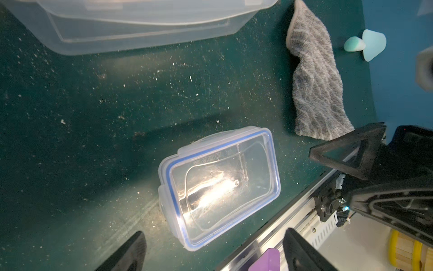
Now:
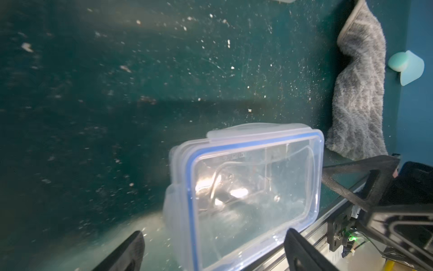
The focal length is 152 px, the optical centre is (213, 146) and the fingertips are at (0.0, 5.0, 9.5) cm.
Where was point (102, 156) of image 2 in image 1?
[116, 177]
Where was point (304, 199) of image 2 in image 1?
[268, 180]
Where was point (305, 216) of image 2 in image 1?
[270, 193]
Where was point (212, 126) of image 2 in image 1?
[189, 140]
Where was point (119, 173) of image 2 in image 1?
[129, 186]
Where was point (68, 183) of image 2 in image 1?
[98, 199]
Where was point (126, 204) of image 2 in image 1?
[137, 206]
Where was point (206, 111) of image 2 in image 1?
[183, 130]
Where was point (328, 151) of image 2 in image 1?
[298, 136]
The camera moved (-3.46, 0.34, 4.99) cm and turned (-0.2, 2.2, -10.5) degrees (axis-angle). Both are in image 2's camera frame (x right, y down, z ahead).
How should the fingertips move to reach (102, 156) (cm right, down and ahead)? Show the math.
In image 1: (116, 177)
Lens distortion: small
Corrected for the turn = (116, 177) rotated by (0.2, -2.2, 10.5) degrees = (104, 158)
Parallax in x = 104 − 102 = 2 px, too small to triangulate
Estimated depth ≈ 10.4 cm
Right of the camera = (x − centre x) × depth ÷ focal length = (102 − 213) × 10.4 ÷ 152 = -7.6 cm
Down from the camera = (y − centre y) × depth ÷ focal length = (156 − 146) × 10.4 ÷ 152 = 0.7 cm
Offset = (right, down, depth) − fingertips = (-7.6, 0.7, 10.4) − (0.0, 5.0, 9.5) = (-7.6, -4.3, 0.9) cm
Would the fingertips close on that exact spot? no
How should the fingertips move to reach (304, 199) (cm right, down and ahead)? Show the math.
In image 1: (268, 180)
Lens distortion: small
Corrected for the turn = (268, 180) rotated by (0.2, -2.2, 10.5) degrees = (255, 188)
Parallax in x = 255 − 304 = -49 px
Pixels from centre = 255 − 213 = 42 px
Depth = (focal length × move right − pixels from centre × move ahead) ÷ parallax = (152 × (-3.46) − 42 × 4.99) ÷ (-49) = (-525.92 − 209.58) ÷ (-49) = -735.5 ÷ (-49) = 15.0 cm
Right of the camera ≈ 9.0 cm
Down from the camera ≈ 4.9 cm
Offset = (right, down, depth) − fingertips = (9.0, 4.9, 15.0) − (0.0, 5.0, 9.5) = (9.0, -0.1, 5.5) cm
Would the fingertips close on that exact spot? no
